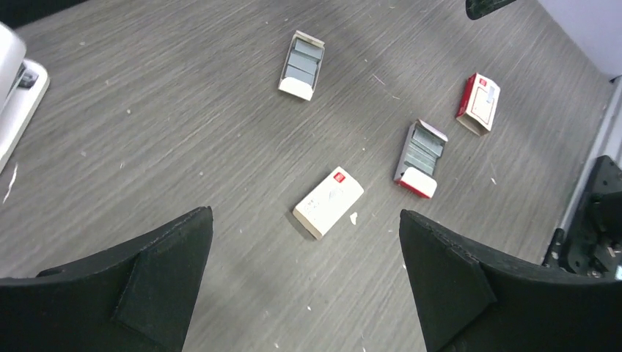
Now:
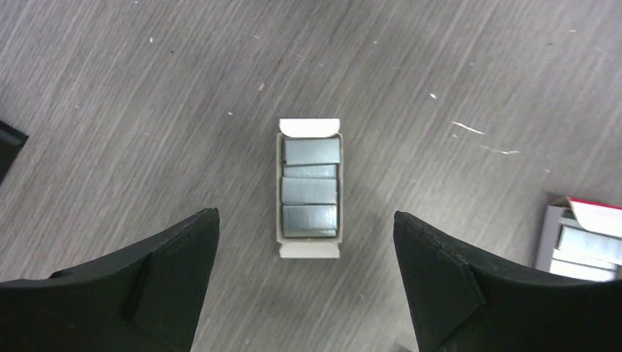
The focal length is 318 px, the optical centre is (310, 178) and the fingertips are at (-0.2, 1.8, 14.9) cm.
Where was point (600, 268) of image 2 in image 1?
[429, 157]
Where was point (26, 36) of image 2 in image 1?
out of view
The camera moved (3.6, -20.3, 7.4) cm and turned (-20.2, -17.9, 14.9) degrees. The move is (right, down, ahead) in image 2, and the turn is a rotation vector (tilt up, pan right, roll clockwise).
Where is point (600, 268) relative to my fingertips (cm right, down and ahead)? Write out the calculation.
In image 1: (429, 157)
Lens distortion: small
Corrected for the turn = (429, 157) rotated by (20.2, 17.9, -14.9) degrees = (557, -39)
Parallax in y = -39 - 268 = -307 px
Pixels from centre = -39 - 178 = -217 px
Depth = (focal length * move down - pixels from centre * move ahead) / parallax = (318 * (-20.3) - (-217) * 7.4) / (-307) = (-6455.4 - (-1605.8)) / (-307) = -4849.6 / (-307) = 15.8 cm
Right of the camera: about 14.6 cm
Down from the camera: about 4.5 cm
Offset = (right, down, depth) - fingertips = (14.6, 4.5, 15.8) - (-0.2, 1.8, 14.9) = (14.8, 2.7, 0.9) cm
Is that point where the fingertips would close? no
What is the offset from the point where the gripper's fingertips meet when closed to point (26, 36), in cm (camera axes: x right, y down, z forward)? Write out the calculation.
In image 1: out of view, so can't triangulate
Estimated depth: about 16.4 cm
Right of the camera: about -14.9 cm
Down from the camera: about -7.4 cm
Offset = (right, down, depth) - fingertips = (-14.9, -7.4, 16.4) - (-0.2, 1.8, 14.9) = (-14.7, -9.2, 1.5) cm
Is that point where the fingertips would close? no
